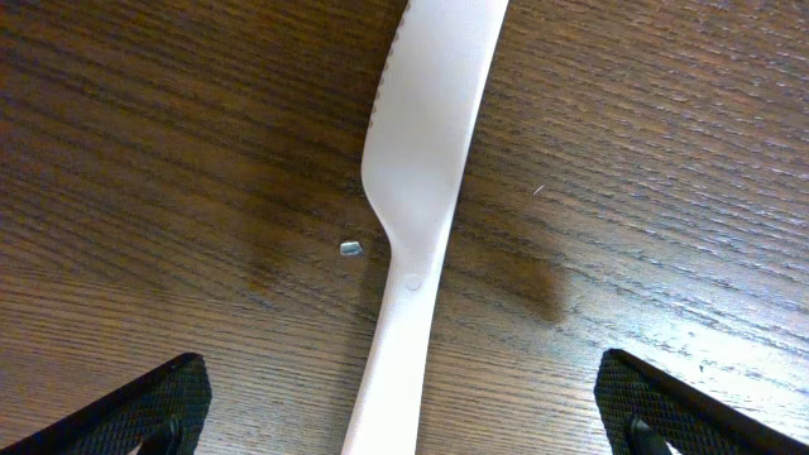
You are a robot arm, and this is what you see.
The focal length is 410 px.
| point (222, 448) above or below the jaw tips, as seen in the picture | below |
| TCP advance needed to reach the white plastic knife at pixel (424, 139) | 2 centimetres |
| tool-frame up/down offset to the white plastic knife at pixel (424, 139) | 5 centimetres up |
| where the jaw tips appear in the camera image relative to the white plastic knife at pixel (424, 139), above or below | below |
